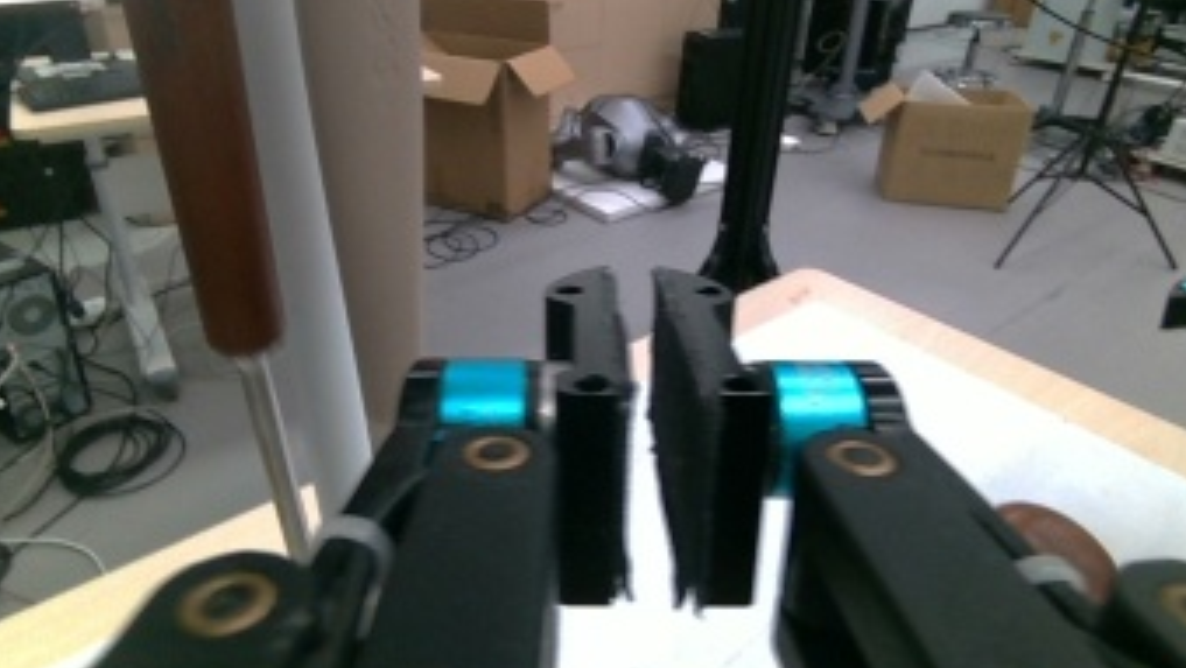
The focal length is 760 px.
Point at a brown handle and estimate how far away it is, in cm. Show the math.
Location: (194, 124)
Edges: (155, 121), (247, 102)
Size in pixels = √((247 − 155)² + (121 − 102)²) = 94 px
Actual size ≈ 1.6 cm
Distance from the camera = focal length × actual size / size in pixels = 760 × 1.6 / 94 = 12.9 cm
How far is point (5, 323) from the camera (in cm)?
142.1
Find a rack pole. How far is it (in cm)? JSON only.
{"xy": [278, 141], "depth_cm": 17.7}
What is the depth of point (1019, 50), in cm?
474.3
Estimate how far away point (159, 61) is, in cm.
13.0
